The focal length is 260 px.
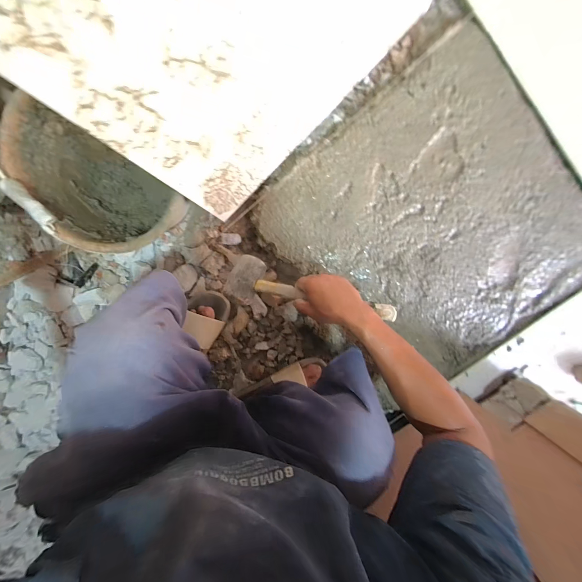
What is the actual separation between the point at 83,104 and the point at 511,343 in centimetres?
81.4

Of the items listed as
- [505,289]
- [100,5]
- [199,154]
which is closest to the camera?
[100,5]

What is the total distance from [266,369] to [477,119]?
72.3 cm

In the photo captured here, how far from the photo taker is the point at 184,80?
260mm

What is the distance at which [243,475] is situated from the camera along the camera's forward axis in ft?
0.855

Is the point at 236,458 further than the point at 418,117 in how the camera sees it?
No

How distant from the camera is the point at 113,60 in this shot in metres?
0.205

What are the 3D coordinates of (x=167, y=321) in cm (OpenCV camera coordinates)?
(-14.8, 3.6, 30.8)

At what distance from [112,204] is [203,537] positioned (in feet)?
2.130

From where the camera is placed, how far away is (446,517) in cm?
23.4

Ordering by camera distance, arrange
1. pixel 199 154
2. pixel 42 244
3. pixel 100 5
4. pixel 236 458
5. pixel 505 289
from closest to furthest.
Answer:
pixel 100 5 → pixel 236 458 → pixel 199 154 → pixel 505 289 → pixel 42 244

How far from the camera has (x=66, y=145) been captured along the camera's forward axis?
1.593 ft

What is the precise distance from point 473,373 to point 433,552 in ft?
1.566

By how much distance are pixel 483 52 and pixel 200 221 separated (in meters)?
0.687

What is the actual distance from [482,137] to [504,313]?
38.1 centimetres

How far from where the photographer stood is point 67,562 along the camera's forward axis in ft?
0.581

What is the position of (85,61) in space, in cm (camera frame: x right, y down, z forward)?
(-15.3, -17.1, 19.2)

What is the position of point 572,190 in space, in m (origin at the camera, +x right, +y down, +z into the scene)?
(0.591, -0.210, 0.542)

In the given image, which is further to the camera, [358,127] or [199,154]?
[358,127]

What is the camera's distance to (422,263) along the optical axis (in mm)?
578

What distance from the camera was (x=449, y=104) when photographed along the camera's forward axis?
1.732 ft

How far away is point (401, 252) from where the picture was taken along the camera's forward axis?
57.5 cm

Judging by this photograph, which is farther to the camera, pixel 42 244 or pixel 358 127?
pixel 42 244
